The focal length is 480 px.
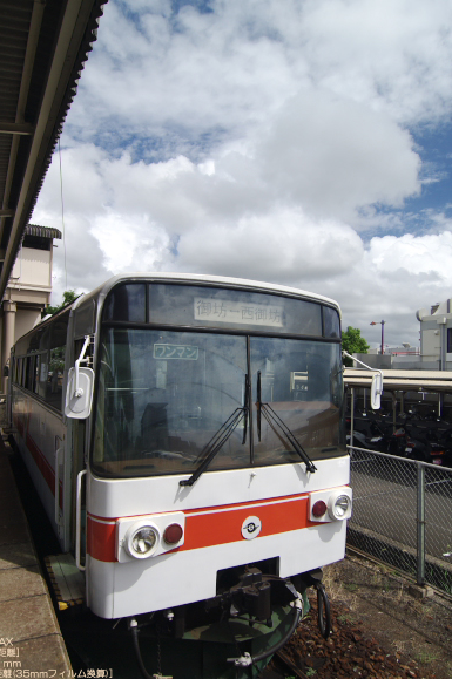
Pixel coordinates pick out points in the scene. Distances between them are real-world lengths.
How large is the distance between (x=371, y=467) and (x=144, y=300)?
8.95 meters

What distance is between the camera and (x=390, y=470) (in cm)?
1015

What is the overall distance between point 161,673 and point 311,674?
1256mm

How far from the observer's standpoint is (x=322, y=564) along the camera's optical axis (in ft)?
12.9

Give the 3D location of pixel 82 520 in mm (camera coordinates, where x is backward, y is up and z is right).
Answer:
(-3843, -1441, -1139)

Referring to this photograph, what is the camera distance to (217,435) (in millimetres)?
3461

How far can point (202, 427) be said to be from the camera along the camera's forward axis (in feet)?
11.3

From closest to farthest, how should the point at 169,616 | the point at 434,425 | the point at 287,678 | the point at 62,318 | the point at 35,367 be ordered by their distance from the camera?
the point at 169,616 → the point at 287,678 → the point at 62,318 → the point at 35,367 → the point at 434,425

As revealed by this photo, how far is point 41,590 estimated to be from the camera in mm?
4181

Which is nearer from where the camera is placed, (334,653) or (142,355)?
(142,355)

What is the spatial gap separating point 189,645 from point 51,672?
93cm

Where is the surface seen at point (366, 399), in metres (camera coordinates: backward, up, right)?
(-17.48, -2.20, 5.17)

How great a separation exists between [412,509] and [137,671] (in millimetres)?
5577

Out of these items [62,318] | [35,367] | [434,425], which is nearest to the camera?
[62,318]

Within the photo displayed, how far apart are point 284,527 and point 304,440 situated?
2.27ft

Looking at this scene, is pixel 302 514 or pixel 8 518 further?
pixel 8 518

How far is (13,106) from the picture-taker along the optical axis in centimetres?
638

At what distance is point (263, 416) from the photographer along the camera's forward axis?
367 cm

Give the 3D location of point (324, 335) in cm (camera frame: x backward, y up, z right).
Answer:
(-420, 3, 86)

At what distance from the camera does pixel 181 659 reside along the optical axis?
342cm

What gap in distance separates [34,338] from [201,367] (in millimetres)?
5048

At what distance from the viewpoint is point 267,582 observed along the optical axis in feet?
11.5

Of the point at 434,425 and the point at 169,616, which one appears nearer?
the point at 169,616
